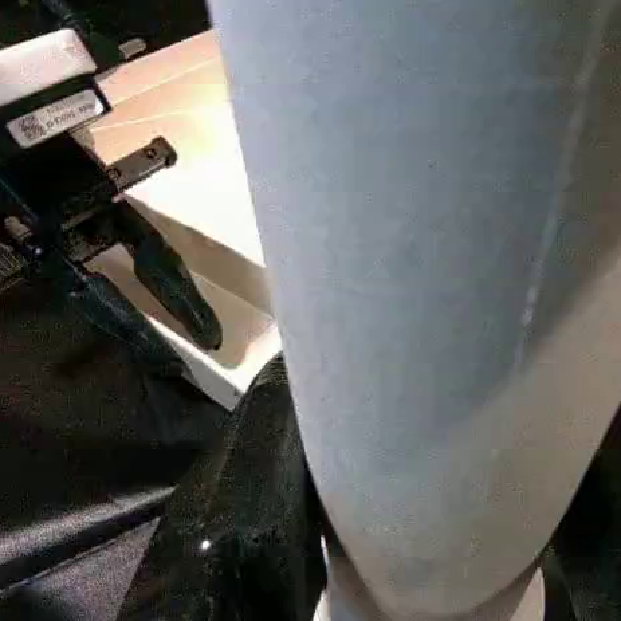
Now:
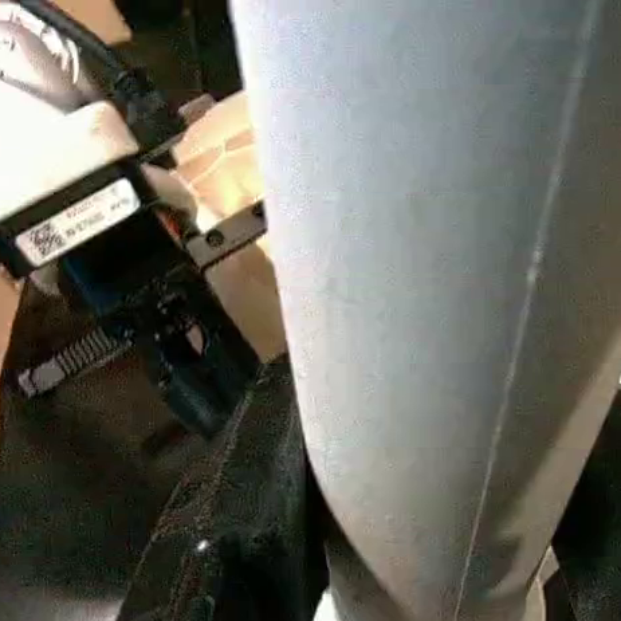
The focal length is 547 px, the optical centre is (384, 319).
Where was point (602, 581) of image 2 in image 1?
on the gripper
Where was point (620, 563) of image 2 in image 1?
on the gripper
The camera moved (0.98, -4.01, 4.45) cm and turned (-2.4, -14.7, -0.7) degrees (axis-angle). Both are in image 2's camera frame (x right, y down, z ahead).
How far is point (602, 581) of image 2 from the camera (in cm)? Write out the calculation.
Match in image 1: it moves with the camera, so can't triangulate
Estimated depth ≈ 7.4 cm
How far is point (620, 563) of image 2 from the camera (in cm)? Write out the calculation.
Match in image 1: it moves with the camera, so can't triangulate
Estimated depth ≈ 7.1 cm
